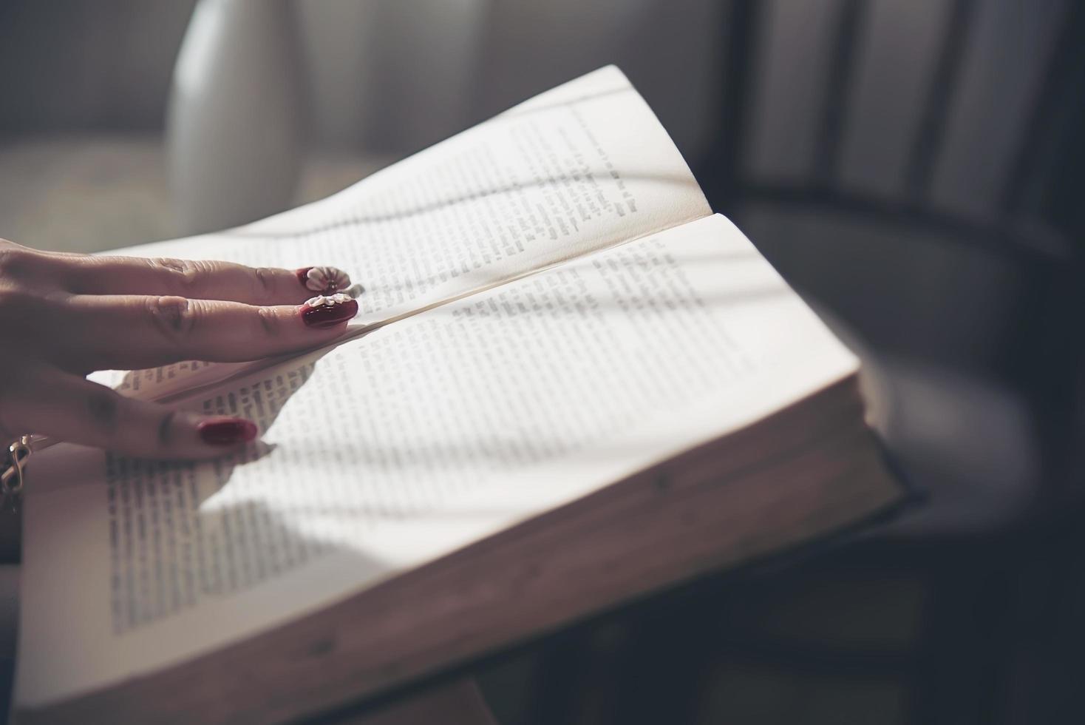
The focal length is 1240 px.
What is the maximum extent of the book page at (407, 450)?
20 centimeters

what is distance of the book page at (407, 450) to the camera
30 centimeters

